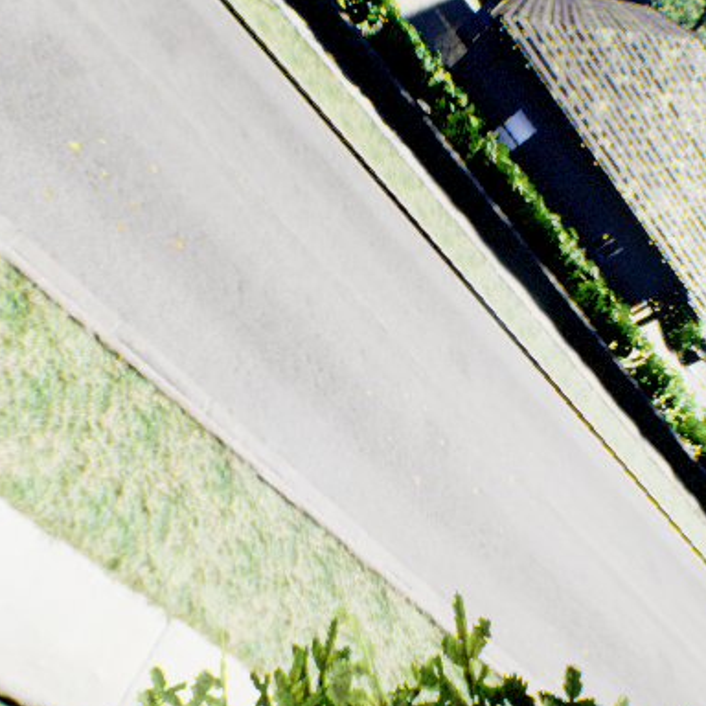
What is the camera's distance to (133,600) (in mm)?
5465

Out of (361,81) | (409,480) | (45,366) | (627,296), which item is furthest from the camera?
(627,296)

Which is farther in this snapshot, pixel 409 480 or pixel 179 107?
pixel 179 107

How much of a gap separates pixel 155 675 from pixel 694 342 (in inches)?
1363

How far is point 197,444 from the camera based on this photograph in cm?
679

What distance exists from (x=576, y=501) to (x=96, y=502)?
10851 mm

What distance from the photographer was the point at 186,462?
21.6 feet

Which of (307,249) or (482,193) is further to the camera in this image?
(482,193)

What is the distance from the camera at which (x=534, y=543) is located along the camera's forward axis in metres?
10.9

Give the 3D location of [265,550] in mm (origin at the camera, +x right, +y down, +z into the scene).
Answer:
(-957, 2233, 6662)

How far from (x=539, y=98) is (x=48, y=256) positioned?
622 inches

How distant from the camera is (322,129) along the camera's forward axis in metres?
13.4

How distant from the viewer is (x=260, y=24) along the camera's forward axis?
1351 cm

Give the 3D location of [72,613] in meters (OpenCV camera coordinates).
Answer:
(-2.32, 2.19, 5.10)

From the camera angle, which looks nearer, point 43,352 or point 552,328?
point 43,352

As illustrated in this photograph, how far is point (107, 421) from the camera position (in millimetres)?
6197

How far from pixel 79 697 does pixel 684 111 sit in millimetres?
22846

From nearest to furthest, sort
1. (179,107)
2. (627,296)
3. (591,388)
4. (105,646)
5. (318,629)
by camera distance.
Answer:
(105,646)
(318,629)
(179,107)
(591,388)
(627,296)

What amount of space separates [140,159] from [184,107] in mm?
1893

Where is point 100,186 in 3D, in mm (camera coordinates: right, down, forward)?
(-3157, -2091, 7935)

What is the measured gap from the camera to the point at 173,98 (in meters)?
10.0

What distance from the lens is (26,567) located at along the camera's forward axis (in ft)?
16.6

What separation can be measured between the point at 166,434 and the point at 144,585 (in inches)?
63.4
